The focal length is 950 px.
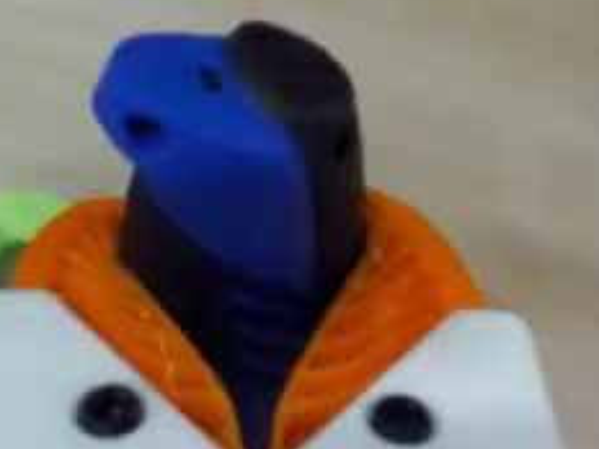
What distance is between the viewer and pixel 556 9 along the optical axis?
1.585 ft

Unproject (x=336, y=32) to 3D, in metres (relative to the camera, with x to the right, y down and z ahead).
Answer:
(0.019, -0.099, 0.480)

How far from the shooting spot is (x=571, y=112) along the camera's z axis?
46.7 cm

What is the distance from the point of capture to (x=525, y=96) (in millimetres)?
469

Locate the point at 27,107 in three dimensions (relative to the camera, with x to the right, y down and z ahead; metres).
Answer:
(-0.139, -0.060, 0.469)

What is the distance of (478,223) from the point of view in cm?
45.1

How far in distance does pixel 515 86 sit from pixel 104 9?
21.4 centimetres

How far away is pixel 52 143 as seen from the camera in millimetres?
464

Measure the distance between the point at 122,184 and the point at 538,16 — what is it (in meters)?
0.225

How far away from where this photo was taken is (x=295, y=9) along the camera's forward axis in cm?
48.4

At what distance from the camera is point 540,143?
0.463 m

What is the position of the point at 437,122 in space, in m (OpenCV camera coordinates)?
(0.067, -0.050, 0.466)

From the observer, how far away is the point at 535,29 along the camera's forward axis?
48.0cm

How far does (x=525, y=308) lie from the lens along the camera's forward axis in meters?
0.439

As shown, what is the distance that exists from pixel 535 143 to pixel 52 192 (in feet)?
0.772
